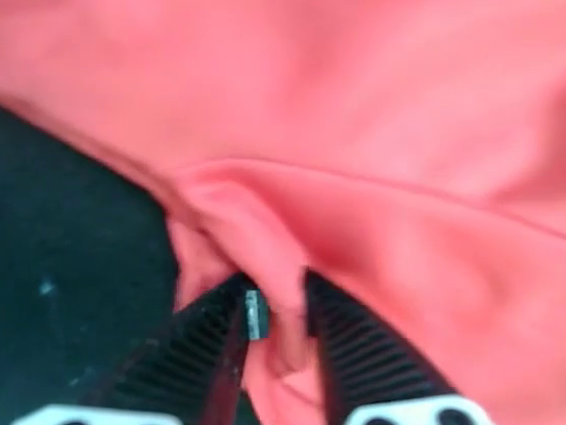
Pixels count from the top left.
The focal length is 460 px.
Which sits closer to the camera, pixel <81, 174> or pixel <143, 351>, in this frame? pixel <143, 351>
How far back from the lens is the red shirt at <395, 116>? about 4.9 inches
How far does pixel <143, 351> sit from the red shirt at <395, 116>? about 3.4 inches
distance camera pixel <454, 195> about 5.2 inches
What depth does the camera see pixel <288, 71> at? about 4.8 inches
